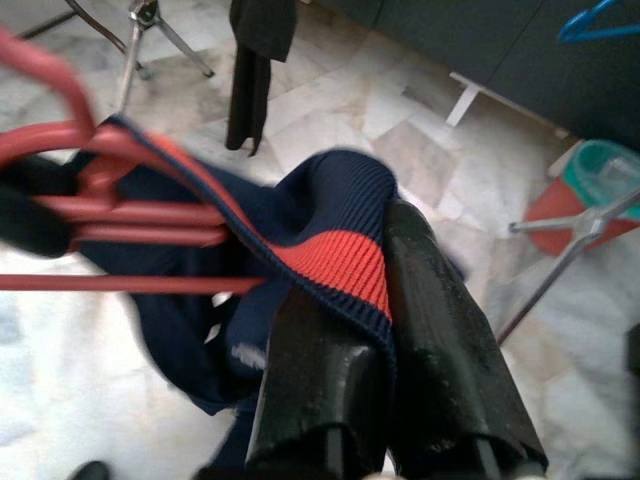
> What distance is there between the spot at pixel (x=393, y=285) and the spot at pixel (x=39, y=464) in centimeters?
93.6
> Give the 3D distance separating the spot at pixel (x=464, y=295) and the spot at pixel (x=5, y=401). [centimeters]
98.2
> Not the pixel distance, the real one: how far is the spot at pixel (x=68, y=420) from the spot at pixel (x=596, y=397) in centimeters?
118.5
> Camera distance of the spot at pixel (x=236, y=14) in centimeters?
69.9
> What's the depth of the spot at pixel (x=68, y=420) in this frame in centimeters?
76.4
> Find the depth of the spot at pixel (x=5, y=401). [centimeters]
75.9
